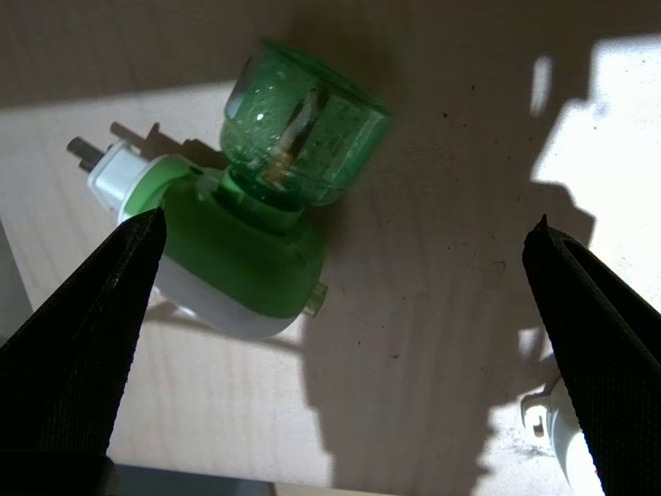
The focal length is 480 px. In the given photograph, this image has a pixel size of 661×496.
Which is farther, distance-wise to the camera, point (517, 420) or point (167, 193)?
point (517, 420)

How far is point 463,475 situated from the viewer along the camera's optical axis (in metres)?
0.216

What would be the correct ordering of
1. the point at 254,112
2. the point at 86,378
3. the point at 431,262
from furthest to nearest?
1. the point at 431,262
2. the point at 254,112
3. the point at 86,378

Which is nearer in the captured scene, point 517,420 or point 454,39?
point 454,39

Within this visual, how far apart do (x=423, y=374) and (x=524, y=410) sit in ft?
0.137

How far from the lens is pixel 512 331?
18.2 cm

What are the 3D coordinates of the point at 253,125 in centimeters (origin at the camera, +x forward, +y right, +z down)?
(13.1, -2.1, -3.4)

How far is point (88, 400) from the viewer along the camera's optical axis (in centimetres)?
8.2

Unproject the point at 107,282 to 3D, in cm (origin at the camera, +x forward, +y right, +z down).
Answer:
(9.4, -4.5, 0.7)

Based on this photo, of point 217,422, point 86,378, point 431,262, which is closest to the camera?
point 86,378

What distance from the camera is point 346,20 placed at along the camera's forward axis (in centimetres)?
15.1

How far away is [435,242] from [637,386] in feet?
0.313

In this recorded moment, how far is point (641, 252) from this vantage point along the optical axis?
0.524 ft

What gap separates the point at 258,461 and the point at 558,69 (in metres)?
0.215

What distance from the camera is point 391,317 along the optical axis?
0.190 m

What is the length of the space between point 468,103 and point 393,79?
0.98 inches

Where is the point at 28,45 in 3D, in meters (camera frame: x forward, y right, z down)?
(0.176, -0.115, -0.078)

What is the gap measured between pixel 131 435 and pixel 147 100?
17.7cm

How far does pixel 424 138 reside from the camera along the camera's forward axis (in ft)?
0.527

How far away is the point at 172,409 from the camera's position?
23.5 centimetres

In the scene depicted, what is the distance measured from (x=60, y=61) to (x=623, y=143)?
19.8 centimetres

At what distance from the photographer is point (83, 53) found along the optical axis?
6.81 inches

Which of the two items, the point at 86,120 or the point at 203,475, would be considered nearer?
the point at 86,120
